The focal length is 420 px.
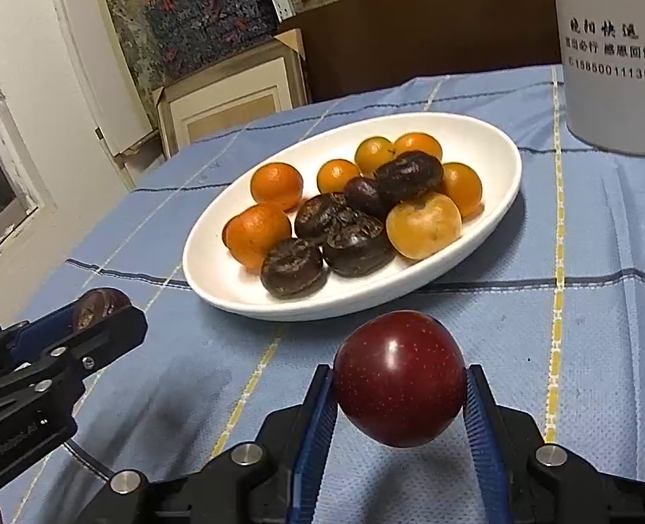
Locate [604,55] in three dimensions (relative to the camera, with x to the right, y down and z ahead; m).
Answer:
(0.207, -0.164, 0.235)

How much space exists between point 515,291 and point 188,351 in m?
0.21

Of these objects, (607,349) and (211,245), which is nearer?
(607,349)

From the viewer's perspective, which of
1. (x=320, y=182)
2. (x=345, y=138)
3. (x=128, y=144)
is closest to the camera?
(x=320, y=182)

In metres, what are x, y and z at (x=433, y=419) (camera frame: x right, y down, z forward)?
(0.029, 0.043, 0.104)

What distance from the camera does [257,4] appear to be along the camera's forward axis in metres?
1.20

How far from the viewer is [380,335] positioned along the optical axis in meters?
0.11

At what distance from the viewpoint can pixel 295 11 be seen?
1.13 meters

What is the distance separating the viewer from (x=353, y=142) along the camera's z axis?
395 mm

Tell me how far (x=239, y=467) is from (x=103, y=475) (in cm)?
20.8

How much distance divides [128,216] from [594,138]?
0.58 metres

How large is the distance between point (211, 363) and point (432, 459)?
0.504ft

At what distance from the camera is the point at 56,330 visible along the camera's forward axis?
0.18 m

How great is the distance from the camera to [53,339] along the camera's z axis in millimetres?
178

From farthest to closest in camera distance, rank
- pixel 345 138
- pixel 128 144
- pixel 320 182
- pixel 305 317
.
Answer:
1. pixel 128 144
2. pixel 345 138
3. pixel 320 182
4. pixel 305 317

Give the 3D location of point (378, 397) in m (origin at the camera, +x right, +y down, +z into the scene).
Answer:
(0.014, 0.036, 0.107)

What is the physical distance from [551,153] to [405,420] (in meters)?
0.30

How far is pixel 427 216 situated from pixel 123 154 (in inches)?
58.08

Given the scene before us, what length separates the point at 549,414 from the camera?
149mm

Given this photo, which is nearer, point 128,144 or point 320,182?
point 320,182

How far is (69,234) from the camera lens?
4.108 feet

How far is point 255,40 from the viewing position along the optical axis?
4.193 feet

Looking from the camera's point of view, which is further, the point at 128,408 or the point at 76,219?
the point at 76,219
